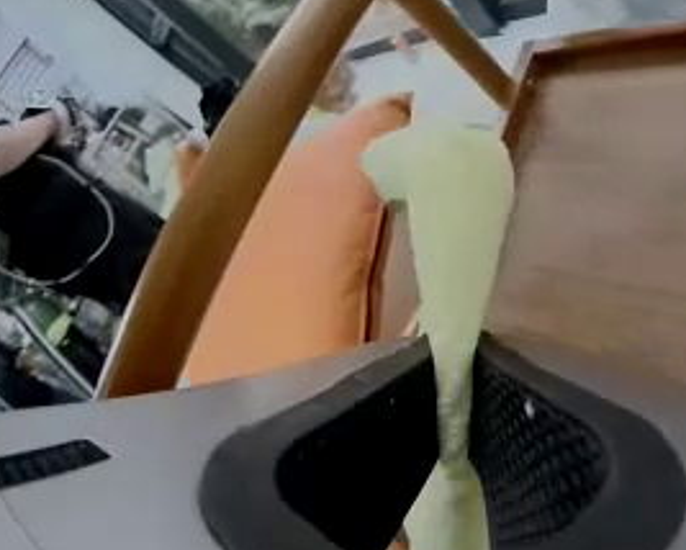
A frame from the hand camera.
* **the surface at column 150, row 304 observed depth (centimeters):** 14.5
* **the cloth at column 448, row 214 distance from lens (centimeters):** 9.3
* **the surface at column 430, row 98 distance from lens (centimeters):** 78.0
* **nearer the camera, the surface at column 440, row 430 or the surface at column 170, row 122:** surface at column 440, row 430
